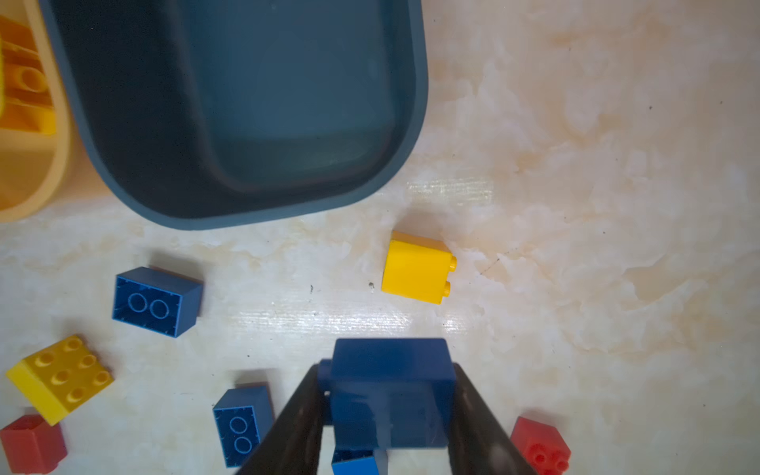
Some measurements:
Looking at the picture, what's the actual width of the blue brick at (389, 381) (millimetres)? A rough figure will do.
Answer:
approx. 37 millimeters
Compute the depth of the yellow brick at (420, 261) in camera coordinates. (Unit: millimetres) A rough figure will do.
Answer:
approx. 162 millimeters
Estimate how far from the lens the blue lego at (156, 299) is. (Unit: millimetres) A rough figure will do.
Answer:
approx. 189 millimeters
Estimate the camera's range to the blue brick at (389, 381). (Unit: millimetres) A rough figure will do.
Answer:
approx. 78 millimeters
